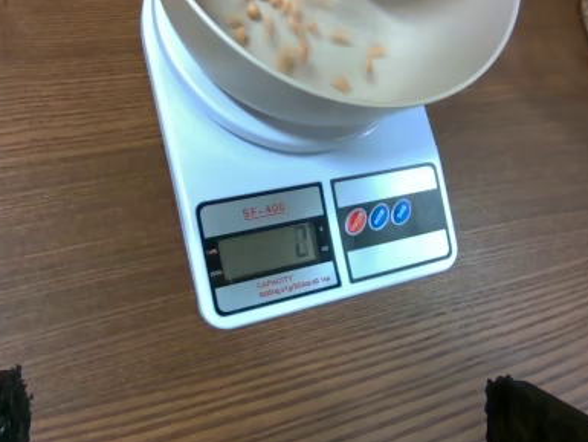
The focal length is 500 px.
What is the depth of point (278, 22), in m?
0.25
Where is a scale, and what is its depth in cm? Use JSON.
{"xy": [315, 202], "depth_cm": 25.7}
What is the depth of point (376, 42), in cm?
26.3
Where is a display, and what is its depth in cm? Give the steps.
Position in the image: (263, 253)
Edge pixels: (222, 261), (315, 240)
Size in pixels = sqrt((315 - 222)**2 + (261 - 240)**2) = 95 px
Real size ~ 4.9 cm
Depth = focal length * real size / size in pixels = 500 * 4.9 / 95 = 25.8 cm
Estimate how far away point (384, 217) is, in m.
0.27
